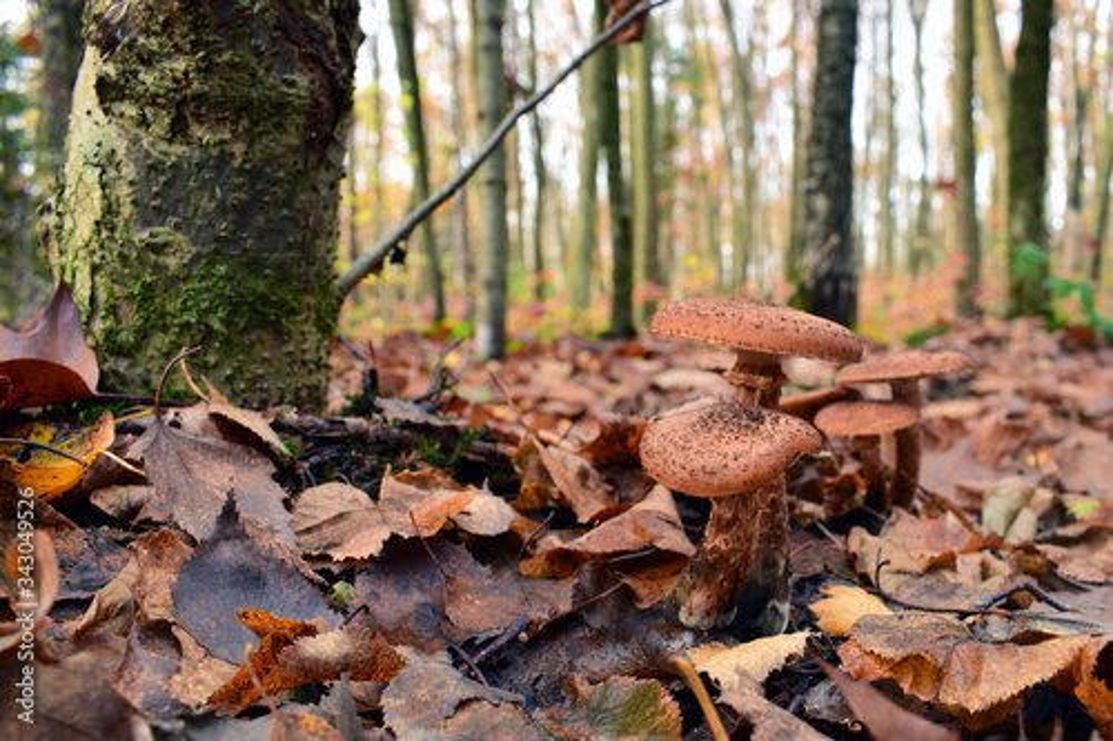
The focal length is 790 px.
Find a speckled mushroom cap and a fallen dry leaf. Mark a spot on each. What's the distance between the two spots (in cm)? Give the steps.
Speckled mushroom cap: at (757, 328), depth ≈ 24.4 cm
Fallen dry leaf: at (953, 662), depth ≈ 22.4 cm
Difference in the image plane ≈ 10.8 cm
Depth difference = 24.4 - 22.4 = 2.0 cm
Distance = sqrt(difference in the image plane^2 + depth difference^2) = sqrt(10.8^2 + 2.0^2) = 11.0 cm
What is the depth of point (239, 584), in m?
0.229
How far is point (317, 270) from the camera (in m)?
0.360
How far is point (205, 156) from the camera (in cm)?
32.2
